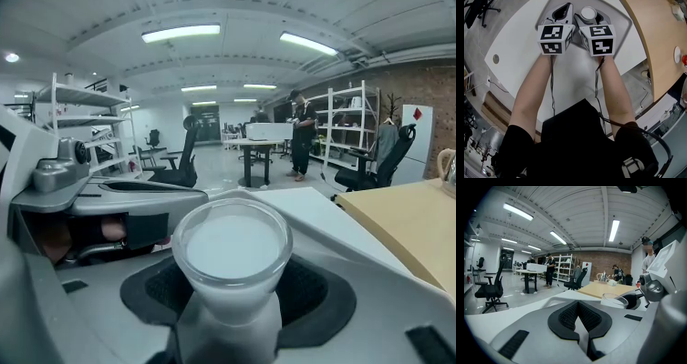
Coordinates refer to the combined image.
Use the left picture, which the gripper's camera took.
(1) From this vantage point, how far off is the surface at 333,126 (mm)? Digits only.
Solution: 2602
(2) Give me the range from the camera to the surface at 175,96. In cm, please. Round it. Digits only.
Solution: 493
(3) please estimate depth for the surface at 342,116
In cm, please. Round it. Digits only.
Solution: 258
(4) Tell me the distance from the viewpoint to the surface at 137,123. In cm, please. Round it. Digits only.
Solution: 533
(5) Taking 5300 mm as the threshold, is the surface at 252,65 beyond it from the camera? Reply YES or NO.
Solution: NO
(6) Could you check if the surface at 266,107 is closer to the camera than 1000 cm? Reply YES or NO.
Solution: YES
